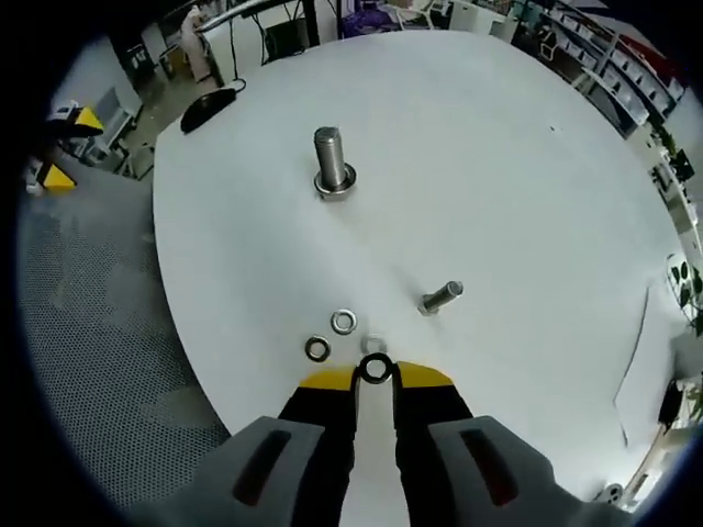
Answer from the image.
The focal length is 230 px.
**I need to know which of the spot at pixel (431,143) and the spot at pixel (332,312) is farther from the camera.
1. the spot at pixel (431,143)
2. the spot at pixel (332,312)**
1. the spot at pixel (431,143)

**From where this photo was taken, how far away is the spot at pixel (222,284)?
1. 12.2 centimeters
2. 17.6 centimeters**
2. 17.6 centimeters

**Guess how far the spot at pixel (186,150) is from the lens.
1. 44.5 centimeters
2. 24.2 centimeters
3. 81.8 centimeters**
2. 24.2 centimeters

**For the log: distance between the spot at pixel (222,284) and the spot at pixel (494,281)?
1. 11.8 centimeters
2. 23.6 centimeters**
2. 23.6 centimeters

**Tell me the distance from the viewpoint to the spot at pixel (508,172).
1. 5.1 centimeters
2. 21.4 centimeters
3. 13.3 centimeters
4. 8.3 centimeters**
2. 21.4 centimeters

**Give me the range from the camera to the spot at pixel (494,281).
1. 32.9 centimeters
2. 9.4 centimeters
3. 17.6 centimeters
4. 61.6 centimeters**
3. 17.6 centimeters

